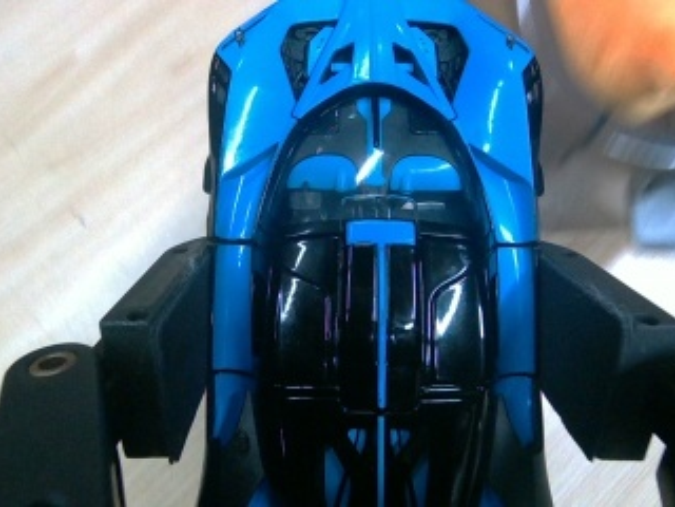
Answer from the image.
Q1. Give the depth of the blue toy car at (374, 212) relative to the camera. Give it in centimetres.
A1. 8.4 cm

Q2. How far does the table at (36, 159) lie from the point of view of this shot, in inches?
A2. 10.2 in

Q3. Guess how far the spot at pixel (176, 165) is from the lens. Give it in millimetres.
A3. 254 mm

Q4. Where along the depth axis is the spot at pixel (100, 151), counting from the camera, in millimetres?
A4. 258 mm

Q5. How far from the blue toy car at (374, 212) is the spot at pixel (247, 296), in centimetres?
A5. 2.8 cm

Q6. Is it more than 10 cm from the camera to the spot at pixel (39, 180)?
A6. yep

